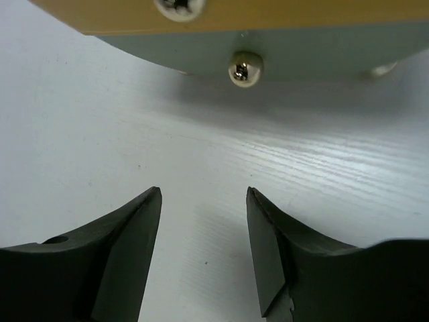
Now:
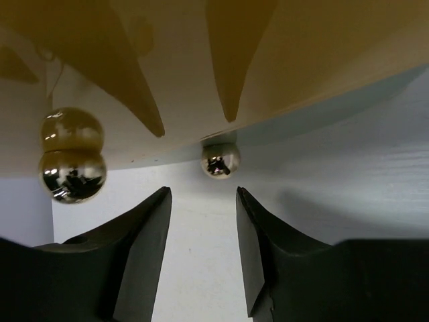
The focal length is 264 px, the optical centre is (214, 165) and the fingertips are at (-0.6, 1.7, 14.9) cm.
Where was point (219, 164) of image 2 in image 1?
[245, 71]
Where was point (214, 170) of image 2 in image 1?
[238, 74]
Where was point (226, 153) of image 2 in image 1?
[255, 64]
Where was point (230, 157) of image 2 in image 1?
[256, 69]
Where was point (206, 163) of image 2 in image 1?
[235, 68]
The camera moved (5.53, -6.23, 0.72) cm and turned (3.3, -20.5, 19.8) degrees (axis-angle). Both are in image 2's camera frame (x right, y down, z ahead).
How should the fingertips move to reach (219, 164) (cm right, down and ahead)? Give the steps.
Same point in image 1: (245, 71)
Lens distortion: small
Corrected for the turn = (245, 71) rotated by (-3.3, 20.5, -19.8) degrees = (310, 58)
Disparity in y = 58 - 164 = -106 px
Pixels from centre = 58 - 165 = -107 px
Depth = (focal length * move down - pixels from centre * move ahead) / disparity = (264 * (-6.23) - (-107) * 0.72) / (-106) = (-1644.72 - (-77.04)) / (-106) = -1567.68 / (-106) = 14.8 cm
Right of the camera = (x - centre x) * depth / focal length = (219 - 214) * 14.8 / 264 = 0.3 cm
Down from the camera = (y - centre y) * depth / focal length = (164 - 165) * 14.8 / 264 = -0.1 cm
Offset = (right, down, depth) - fingertips = (0.3, -0.1, 14.8) - (-0.6, 1.7, 14.9) = (0.9, -1.8, -0.1) cm
Between the fingers? maybe
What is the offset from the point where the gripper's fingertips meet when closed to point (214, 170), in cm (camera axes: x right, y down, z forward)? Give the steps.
Same point in image 1: (238, 74)
Lens distortion: small
Corrected for the turn = (238, 74) rotated by (-3.3, 20.5, -19.8) degrees = (304, 64)
Disparity in y = 64 - 170 = -106 px
Pixels from centre = 64 - 165 = -101 px
Depth = (focal length * move down - pixels from centre * move ahead) / disparity = (264 * (-6.23) - (-101) * 0.72) / (-106) = (-1644.72 - (-72.72)) / (-106) = -1572 / (-106) = 14.8 cm
Right of the camera = (x - centre x) * depth / focal length = (214 - 214) * 14.8 / 264 = 0.0 cm
Down from the camera = (y - centre y) * depth / focal length = (170 - 165) * 14.8 / 264 = 0.3 cm
Offset = (right, down, depth) - fingertips = (0.0, 0.3, 14.8) - (-0.6, 1.7, 14.9) = (0.6, -1.4, -0.1) cm
Between the fingers? maybe
